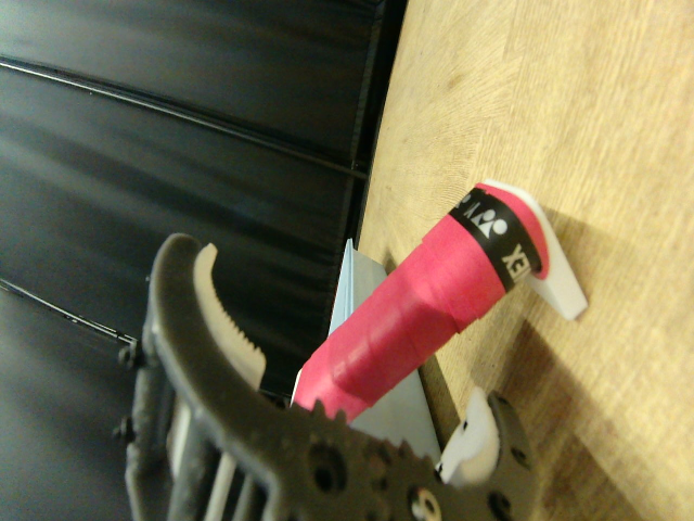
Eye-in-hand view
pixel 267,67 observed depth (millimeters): 689
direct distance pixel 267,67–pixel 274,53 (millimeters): 33
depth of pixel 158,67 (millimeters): 702
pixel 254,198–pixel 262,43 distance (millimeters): 333
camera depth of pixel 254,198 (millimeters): 763
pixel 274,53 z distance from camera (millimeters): 680
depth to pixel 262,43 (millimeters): 676
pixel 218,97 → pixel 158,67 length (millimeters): 146
